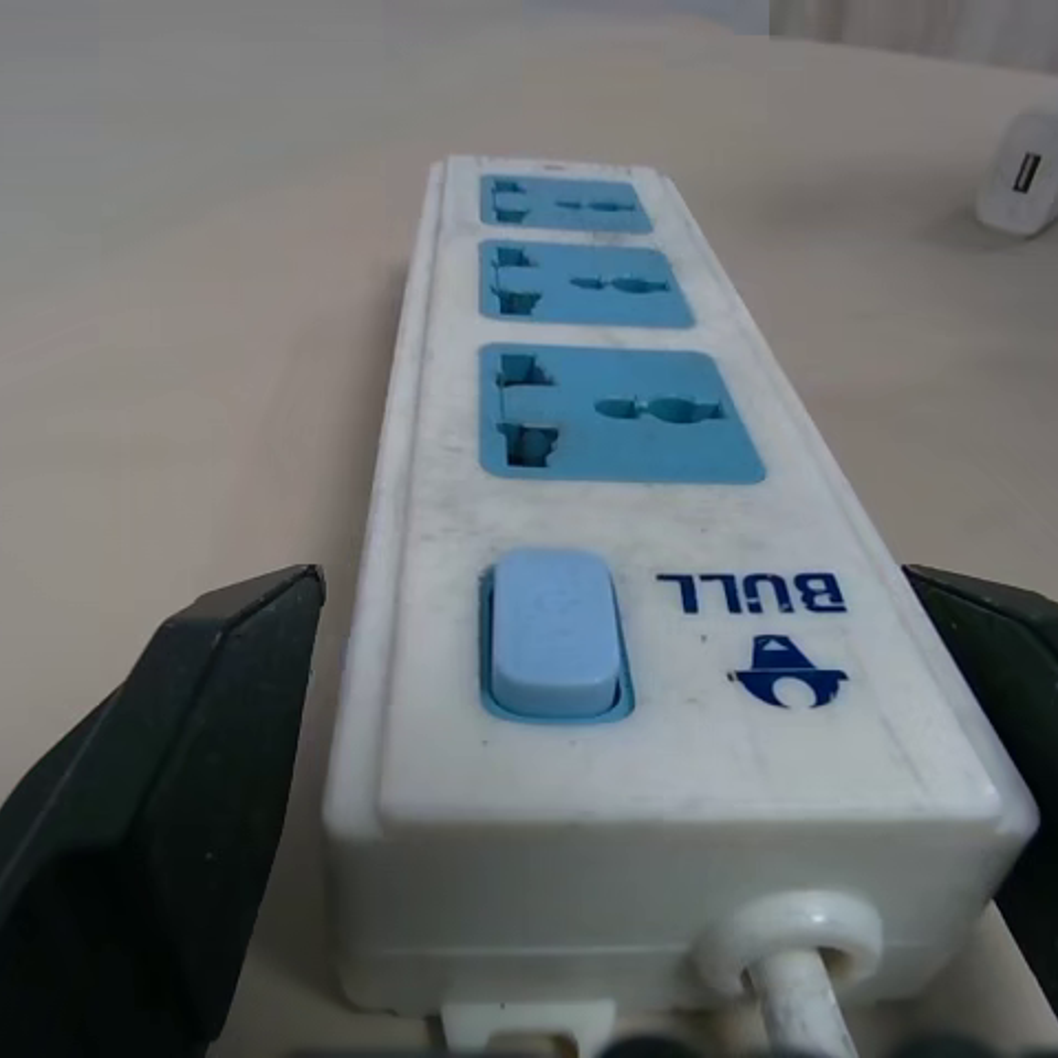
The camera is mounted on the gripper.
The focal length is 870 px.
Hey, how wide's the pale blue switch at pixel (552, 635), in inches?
0.4 inches
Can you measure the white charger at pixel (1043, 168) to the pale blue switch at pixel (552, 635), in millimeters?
269 millimeters
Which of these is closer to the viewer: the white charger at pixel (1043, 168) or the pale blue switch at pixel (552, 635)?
the pale blue switch
